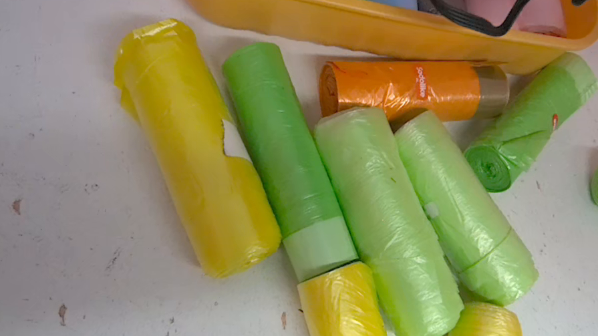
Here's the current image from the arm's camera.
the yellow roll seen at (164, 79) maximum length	0.143 m
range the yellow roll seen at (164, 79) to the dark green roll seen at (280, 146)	0.074 m
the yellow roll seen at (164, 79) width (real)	0.047 m
